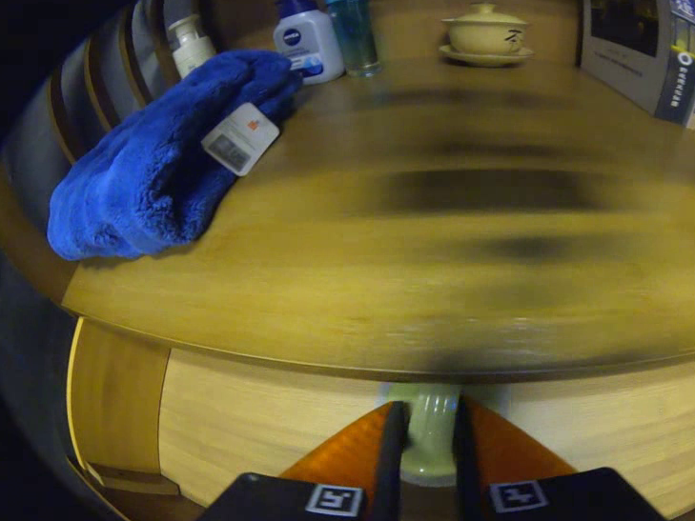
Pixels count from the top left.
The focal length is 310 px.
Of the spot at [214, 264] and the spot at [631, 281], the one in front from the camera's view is the spot at [631, 281].
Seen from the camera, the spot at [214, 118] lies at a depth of 136 mm.
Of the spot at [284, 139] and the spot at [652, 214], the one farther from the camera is the spot at [284, 139].
